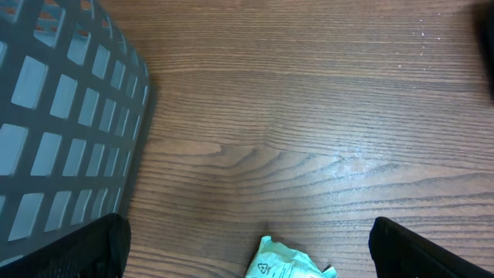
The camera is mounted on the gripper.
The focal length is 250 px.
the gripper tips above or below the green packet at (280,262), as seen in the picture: Above
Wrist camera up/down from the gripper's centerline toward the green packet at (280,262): Down
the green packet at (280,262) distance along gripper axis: 8.8 centimeters
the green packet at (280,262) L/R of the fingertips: Right
